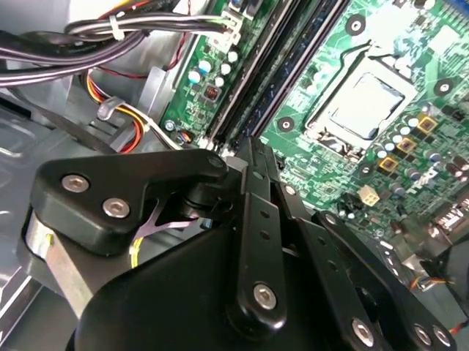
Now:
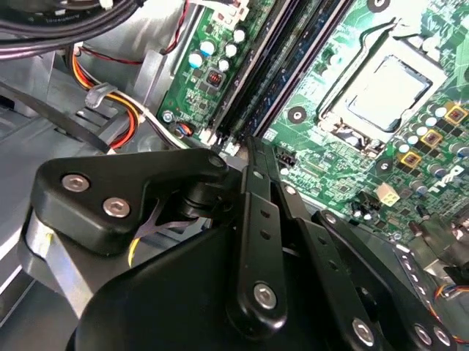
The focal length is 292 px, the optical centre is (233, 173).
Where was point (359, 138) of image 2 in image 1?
[342, 145]
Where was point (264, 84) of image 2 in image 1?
[255, 97]
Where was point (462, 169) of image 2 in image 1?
[436, 172]
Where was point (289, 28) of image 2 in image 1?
[277, 49]
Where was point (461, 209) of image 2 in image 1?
[436, 209]
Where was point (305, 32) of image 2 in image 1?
[291, 53]
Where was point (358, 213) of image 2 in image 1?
[343, 212]
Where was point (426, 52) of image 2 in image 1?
[398, 70]
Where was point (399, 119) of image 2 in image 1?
[377, 128]
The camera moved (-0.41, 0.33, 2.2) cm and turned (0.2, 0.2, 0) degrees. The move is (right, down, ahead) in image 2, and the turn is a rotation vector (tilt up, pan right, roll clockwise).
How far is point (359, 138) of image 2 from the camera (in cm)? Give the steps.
In image 1: (342, 145)
Lens distortion: small
Corrected for the turn = (342, 145) rotated by (-0.2, -0.2, 0) degrees = (341, 146)
Parallax in x = 341 − 359 = -18 px
Pixels from centre = 341 − 233 = 108 px
Depth = (focal length × move right − pixels from centre × move ahead) / parallax = (292 × (-0.41) − 108 × 2.2) / (-18) = (-119.72 − 237.6) / (-18) = -357.32 / (-18) = 19.9 cm
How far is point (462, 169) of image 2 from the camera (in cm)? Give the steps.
In image 1: (436, 172)
Lens distortion: small
Corrected for the turn = (436, 172) rotated by (-0.2, -0.2, 0) degrees = (434, 173)
Parallax in x = 434 − 462 = -28 px
Pixels from centre = 434 − 233 = 201 px
Depth = (focal length × move right − pixels from centre × move ahead) / parallax = (292 × (-0.41) − 201 × 2.2) / (-28) = (-119.72 − 442.2) / (-28) = -561.92 / (-28) = 20.1 cm
